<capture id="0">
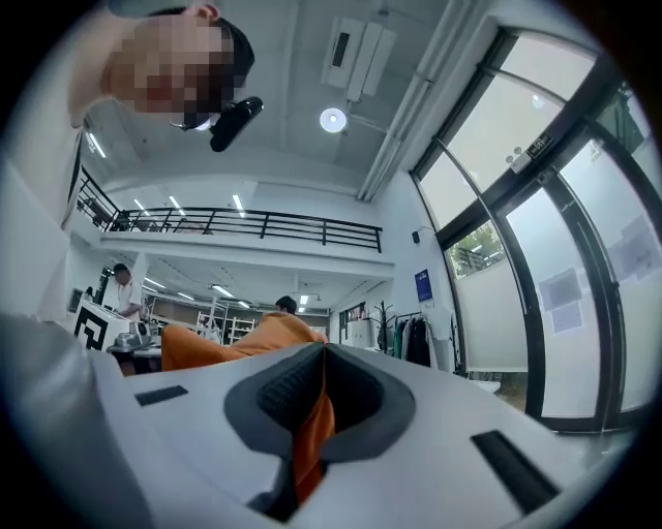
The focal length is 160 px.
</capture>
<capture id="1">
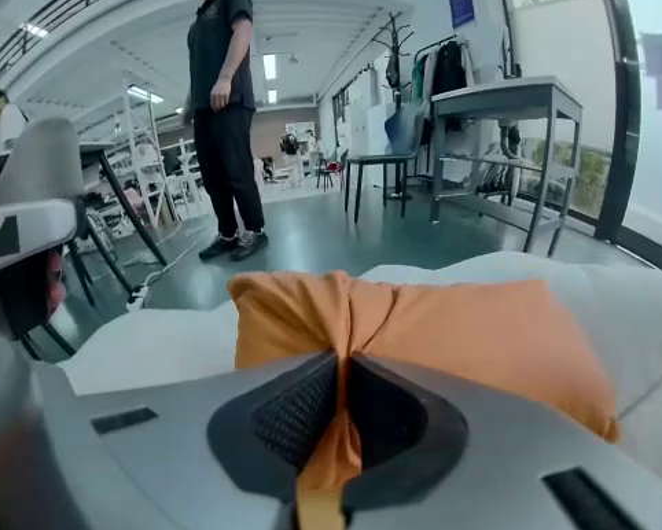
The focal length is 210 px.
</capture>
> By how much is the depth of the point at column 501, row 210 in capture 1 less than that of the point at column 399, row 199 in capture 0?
2.01 meters
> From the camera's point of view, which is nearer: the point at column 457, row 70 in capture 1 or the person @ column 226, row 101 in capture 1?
the person @ column 226, row 101 in capture 1
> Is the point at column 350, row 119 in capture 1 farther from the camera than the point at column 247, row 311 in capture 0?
nope
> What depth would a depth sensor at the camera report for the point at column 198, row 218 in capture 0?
approx. 2.85 meters
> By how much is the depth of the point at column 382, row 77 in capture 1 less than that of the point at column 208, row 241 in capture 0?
0.44 meters
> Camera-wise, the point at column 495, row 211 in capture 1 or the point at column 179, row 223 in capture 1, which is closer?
the point at column 495, row 211 in capture 1
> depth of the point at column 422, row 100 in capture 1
approx. 0.99 meters
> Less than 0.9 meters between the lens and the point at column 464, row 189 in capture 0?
nope
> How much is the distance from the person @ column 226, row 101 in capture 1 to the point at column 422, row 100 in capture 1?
approx. 1.11 meters
